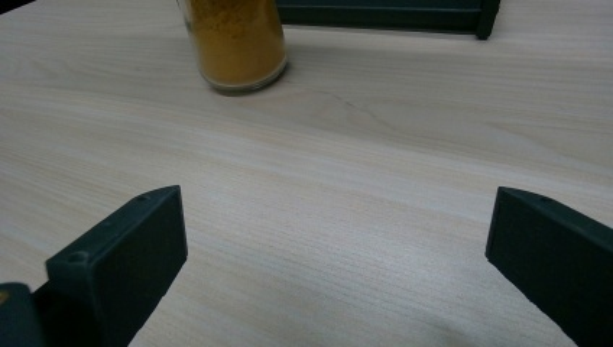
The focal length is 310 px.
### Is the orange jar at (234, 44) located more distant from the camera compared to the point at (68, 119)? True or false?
False

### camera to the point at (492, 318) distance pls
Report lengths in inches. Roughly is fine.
~6 inches

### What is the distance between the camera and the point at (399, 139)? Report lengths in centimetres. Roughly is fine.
~24 centimetres

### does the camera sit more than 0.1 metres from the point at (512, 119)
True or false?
True

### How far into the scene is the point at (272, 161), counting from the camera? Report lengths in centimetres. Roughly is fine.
~24 centimetres

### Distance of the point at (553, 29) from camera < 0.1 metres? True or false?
False

